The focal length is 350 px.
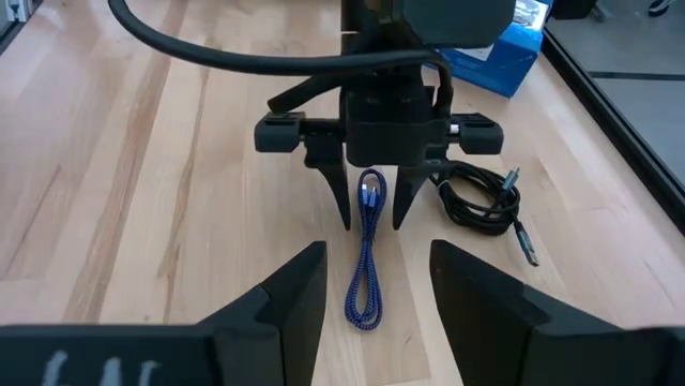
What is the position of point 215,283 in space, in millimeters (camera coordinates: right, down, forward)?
(-96, 68, 263)

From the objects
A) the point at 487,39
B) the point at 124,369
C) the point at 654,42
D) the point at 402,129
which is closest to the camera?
the point at 124,369

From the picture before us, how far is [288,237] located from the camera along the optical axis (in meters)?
0.293

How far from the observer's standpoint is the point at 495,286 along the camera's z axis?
0.072m

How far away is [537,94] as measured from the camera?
0.454 metres

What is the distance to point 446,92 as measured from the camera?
194mm

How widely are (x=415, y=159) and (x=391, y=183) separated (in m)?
0.139

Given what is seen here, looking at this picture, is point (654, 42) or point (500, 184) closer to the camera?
point (500, 184)

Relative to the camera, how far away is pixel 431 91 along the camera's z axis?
0.665 feet

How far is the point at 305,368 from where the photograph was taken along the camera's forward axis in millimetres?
76

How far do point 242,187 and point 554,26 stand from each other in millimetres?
2685

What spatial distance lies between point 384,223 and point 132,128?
0.876ft

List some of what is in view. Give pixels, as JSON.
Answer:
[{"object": "black coiled cable", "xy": [482, 198]}]

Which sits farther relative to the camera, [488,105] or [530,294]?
[488,105]

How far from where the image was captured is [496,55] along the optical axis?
41.4 centimetres

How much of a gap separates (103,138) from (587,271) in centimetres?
46.7

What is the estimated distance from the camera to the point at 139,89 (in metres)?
0.376

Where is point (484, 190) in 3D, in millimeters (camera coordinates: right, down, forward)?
(144, -4, 346)
